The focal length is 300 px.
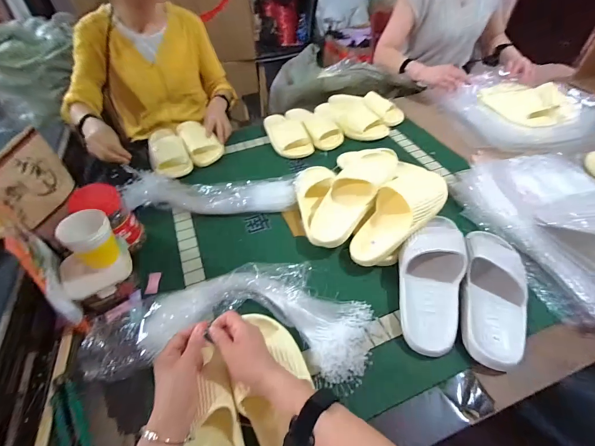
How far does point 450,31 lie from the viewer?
112.3 cm

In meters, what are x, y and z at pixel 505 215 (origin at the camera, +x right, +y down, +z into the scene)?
(0.436, -0.016, 0.620)

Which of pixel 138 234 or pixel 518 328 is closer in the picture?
pixel 518 328

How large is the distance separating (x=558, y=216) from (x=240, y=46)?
1867 millimetres

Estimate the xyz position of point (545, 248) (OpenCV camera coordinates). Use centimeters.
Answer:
(46.4, 4.7, 55.6)

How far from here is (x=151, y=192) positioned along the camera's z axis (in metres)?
0.733

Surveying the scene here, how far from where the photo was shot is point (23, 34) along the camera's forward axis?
1692 mm

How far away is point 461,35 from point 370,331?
48.21 inches

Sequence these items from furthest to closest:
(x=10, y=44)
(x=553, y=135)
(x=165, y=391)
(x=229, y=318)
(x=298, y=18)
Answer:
(x=298, y=18), (x=10, y=44), (x=553, y=135), (x=229, y=318), (x=165, y=391)

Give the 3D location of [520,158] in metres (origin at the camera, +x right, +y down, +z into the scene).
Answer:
(0.582, -0.167, 0.771)

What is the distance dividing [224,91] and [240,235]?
639mm

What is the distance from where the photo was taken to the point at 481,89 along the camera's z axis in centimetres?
100.2

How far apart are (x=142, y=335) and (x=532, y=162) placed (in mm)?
954

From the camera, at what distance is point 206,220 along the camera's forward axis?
2.197ft

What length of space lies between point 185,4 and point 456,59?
55.43 inches

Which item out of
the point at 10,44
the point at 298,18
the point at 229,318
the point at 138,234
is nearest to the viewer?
the point at 229,318

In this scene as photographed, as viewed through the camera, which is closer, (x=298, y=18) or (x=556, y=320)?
(x=556, y=320)

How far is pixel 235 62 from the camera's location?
186.0 centimetres

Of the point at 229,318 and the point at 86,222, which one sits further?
the point at 86,222

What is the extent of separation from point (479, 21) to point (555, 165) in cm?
75.9

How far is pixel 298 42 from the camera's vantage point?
2302mm

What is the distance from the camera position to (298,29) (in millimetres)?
2252

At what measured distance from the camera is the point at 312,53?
1.147m
